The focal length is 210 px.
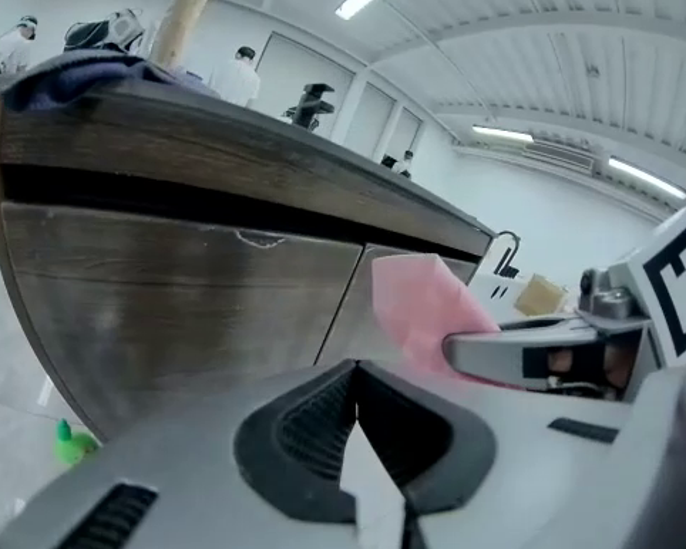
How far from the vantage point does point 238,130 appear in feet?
0.424

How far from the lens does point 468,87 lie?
2.198 metres

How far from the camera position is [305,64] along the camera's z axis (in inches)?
97.29

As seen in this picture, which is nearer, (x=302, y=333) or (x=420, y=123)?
(x=302, y=333)

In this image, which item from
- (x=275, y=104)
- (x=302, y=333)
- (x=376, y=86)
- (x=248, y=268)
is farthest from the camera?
(x=376, y=86)

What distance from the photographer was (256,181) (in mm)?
157

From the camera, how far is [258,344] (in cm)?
26.2

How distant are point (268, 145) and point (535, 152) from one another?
494.4 cm

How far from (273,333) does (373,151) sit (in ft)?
14.334

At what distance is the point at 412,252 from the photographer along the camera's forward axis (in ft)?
1.046

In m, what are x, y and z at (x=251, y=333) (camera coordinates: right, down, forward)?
(-0.110, 0.072, 0.245)

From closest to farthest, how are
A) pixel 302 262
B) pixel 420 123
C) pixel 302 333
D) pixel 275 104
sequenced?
pixel 302 262 < pixel 302 333 < pixel 275 104 < pixel 420 123

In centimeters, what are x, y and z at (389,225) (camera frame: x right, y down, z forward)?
(5.7, -6.1, 25.7)

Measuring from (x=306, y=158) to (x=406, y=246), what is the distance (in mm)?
198

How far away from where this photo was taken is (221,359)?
24.2 centimetres

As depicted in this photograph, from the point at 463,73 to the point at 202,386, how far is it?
12.930ft

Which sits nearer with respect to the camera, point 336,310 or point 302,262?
point 302,262

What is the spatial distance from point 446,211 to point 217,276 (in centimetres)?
31.3

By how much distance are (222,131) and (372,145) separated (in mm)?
4372

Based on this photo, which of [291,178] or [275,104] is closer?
[291,178]

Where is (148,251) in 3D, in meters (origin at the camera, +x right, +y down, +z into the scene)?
(-0.159, -0.016, 0.141)

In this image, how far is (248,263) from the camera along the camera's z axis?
0.644 feet

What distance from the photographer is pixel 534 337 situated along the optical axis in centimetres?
9.9
